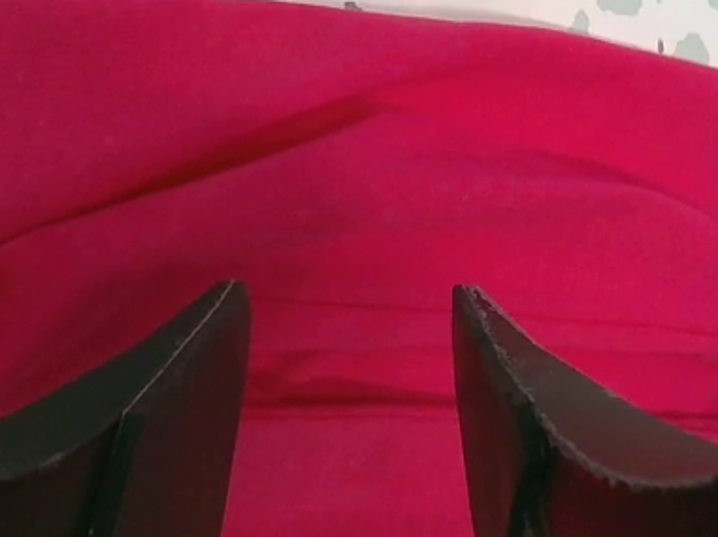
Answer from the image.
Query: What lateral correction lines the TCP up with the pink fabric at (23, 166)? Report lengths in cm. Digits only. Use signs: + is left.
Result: 7
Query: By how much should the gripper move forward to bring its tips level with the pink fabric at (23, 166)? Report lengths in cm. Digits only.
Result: 3
